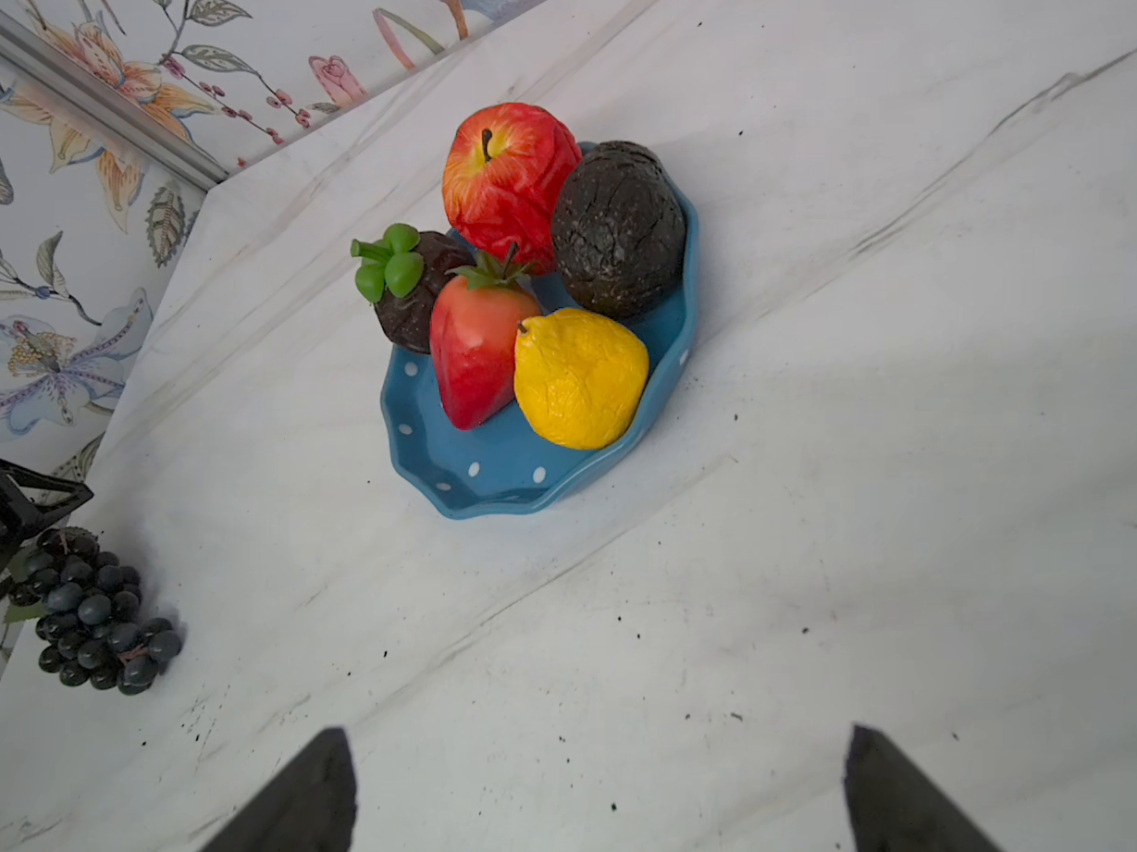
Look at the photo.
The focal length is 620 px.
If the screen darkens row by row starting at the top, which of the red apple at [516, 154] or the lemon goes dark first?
the red apple
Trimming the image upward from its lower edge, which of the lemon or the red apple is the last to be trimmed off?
the red apple
